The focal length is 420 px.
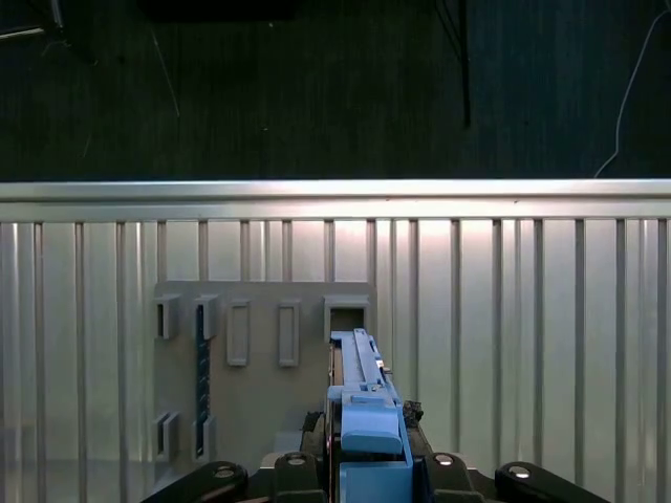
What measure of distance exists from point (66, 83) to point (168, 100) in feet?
1.00

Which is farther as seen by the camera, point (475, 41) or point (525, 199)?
point (475, 41)

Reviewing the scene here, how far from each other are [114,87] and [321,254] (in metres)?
1.15

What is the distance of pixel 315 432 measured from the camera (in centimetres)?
13.6

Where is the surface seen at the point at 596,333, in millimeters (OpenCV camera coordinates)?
(249, 74, 393)

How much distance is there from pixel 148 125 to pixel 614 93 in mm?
1383

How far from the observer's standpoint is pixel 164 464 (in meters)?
0.38

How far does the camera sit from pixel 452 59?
1.21 m

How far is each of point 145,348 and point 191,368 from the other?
0.165ft

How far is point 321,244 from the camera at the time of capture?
39.1 cm

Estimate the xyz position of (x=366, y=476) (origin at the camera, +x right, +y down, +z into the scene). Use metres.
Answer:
(0.008, 0.061, 0.114)

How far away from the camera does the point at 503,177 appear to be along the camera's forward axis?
3.979 ft

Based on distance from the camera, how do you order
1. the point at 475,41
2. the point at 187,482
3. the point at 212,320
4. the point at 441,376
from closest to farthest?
the point at 187,482
the point at 212,320
the point at 441,376
the point at 475,41

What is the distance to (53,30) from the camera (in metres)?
1.07

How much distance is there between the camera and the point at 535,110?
3.978ft

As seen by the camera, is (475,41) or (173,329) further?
(475,41)

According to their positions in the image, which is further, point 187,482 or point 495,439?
point 495,439

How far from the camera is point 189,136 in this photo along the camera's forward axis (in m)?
1.21

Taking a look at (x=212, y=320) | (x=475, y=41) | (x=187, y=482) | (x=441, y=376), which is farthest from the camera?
(x=475, y=41)

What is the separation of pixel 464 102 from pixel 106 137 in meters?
1.06

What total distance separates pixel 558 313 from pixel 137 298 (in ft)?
1.31

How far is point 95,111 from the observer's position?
3.965ft

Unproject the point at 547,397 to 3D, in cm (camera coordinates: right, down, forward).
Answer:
(20.3, 13.5, 39.4)
